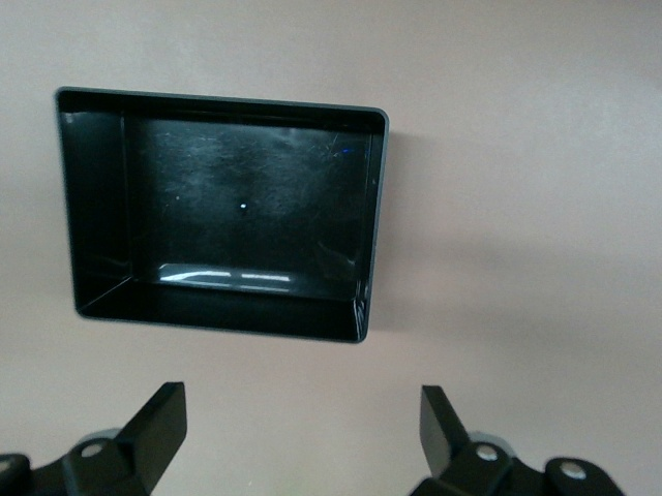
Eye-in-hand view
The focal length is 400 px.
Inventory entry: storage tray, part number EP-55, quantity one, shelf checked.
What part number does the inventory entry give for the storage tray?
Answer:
The part number given for the storage tray is EP-55.
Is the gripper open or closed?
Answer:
The gripper is open, with its two jaws spread apart.
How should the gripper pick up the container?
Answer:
Grip one side wall by its rim.
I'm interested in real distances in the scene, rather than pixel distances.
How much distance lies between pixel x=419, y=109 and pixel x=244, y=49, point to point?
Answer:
21.0 cm
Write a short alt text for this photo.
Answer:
An empty black rectangular tray sits on a pale surface in front of two dark gripper jaws.
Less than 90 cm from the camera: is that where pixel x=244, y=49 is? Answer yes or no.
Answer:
Yes
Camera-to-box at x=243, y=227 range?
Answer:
50.1 cm
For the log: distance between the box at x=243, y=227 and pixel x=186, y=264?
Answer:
9.1 cm
